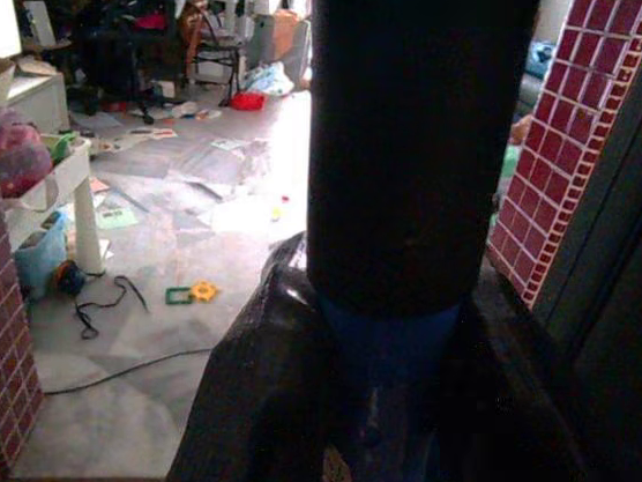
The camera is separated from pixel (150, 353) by 45.6 inches.
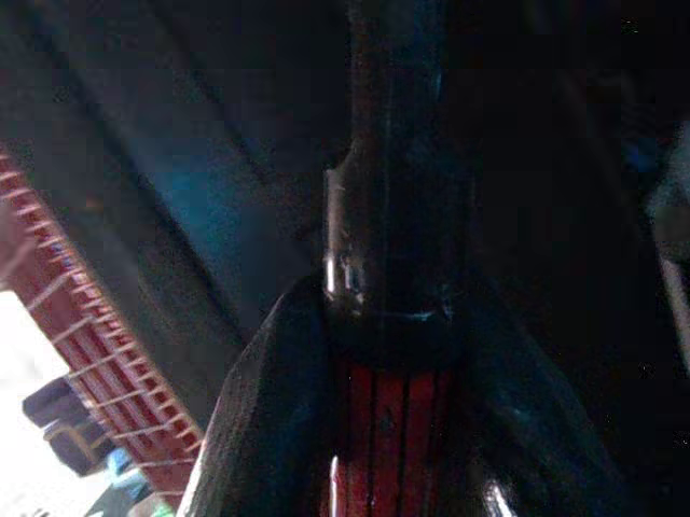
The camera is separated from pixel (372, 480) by 2.9 inches.
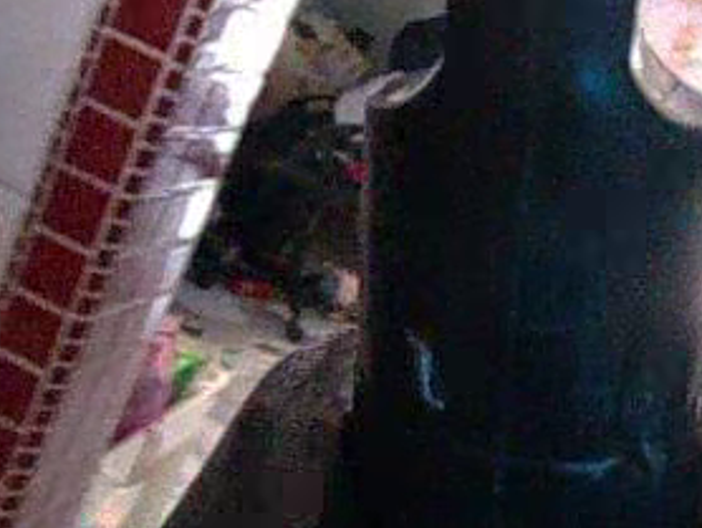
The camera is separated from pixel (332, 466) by 2.7 inches.
